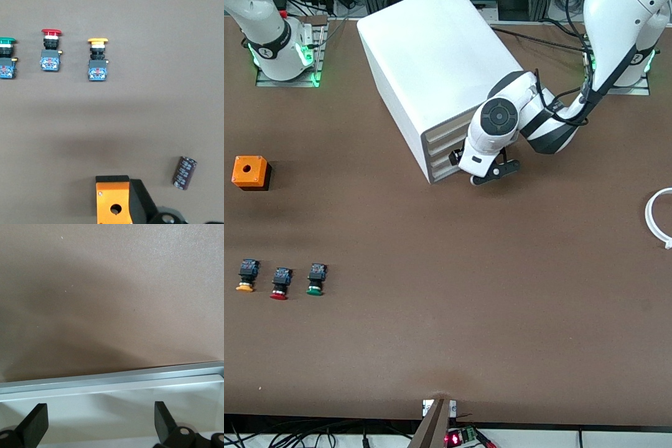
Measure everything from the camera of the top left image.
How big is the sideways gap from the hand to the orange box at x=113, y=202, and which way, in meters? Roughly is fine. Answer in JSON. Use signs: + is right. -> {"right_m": 0.08}
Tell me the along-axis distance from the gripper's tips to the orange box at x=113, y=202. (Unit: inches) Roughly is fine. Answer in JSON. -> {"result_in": 10}
